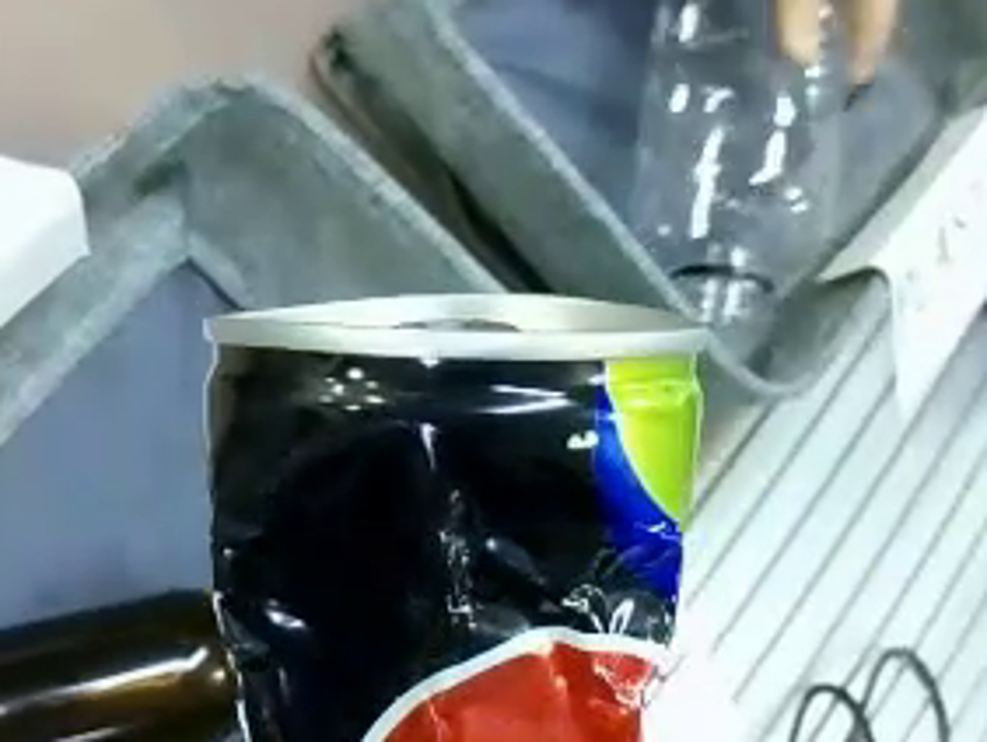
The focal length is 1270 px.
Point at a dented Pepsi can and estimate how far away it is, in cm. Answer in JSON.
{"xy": [449, 474], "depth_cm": 11.1}
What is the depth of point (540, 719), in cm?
11.4
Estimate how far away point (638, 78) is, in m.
0.543
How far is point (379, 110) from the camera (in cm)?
48.6
